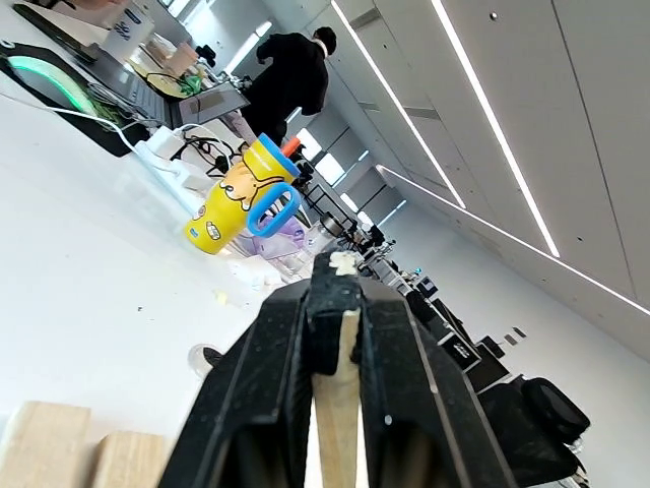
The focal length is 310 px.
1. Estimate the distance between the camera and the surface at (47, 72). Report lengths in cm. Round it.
about 47 centimetres
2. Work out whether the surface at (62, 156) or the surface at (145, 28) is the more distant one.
the surface at (145, 28)
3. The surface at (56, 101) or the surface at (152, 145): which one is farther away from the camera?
the surface at (152, 145)
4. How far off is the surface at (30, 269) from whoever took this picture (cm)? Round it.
about 25 centimetres
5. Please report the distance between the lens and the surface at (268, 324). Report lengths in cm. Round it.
about 7 centimetres
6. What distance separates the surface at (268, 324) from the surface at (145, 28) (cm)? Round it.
about 137 centimetres
